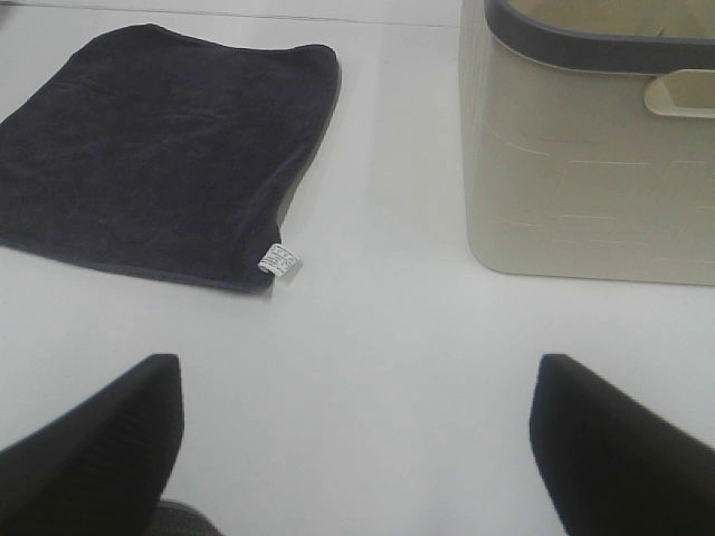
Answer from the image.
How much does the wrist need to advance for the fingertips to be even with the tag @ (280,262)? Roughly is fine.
30 centimeters
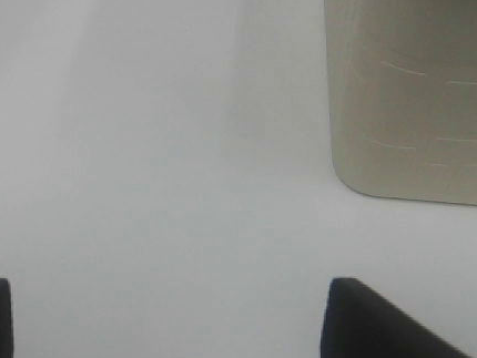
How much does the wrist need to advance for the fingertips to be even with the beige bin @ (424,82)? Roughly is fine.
22 centimeters
